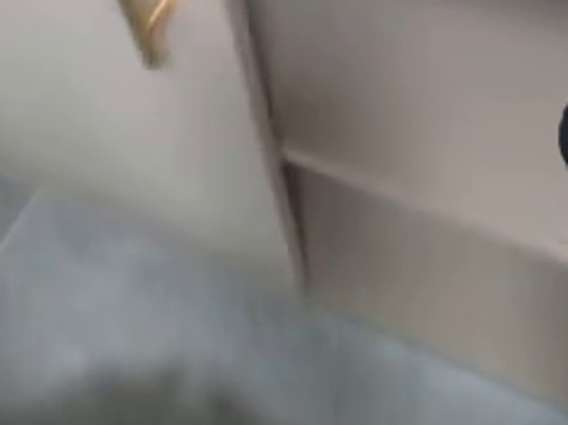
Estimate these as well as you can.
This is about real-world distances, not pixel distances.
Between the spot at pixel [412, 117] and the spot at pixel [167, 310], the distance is 50.5 centimeters.
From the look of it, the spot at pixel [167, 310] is 99.7 centimeters from the camera.
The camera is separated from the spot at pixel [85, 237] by 105.3 centimeters.
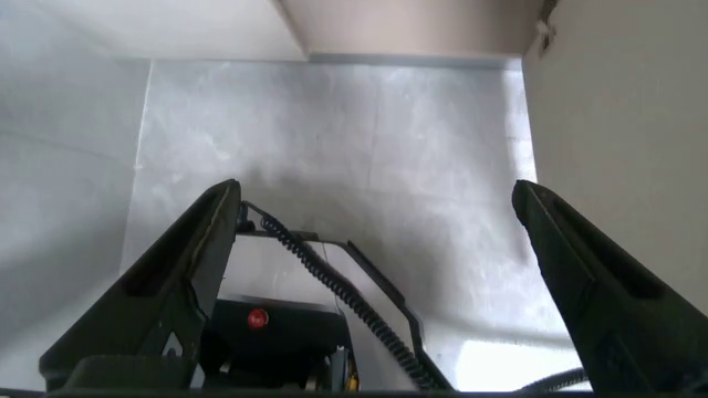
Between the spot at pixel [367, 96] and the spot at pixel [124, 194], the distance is 60.2 centimeters.
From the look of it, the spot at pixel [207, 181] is 81.6 centimeters from the camera.
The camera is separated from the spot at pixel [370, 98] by 76.9 centimeters.
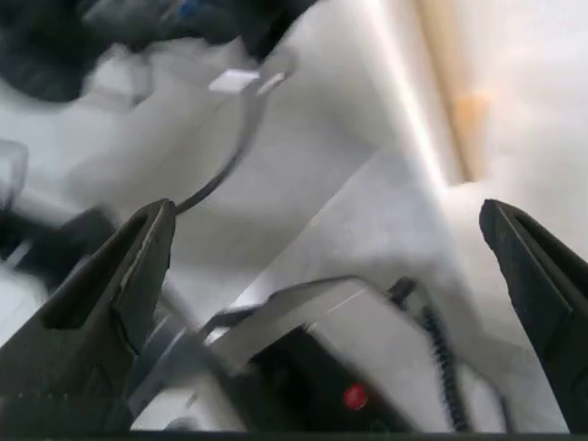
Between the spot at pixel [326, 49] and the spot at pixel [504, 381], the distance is 68.3 centimeters.
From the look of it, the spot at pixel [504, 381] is 67.0 centimeters from the camera.
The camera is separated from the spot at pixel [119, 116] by 64.9 centimeters.
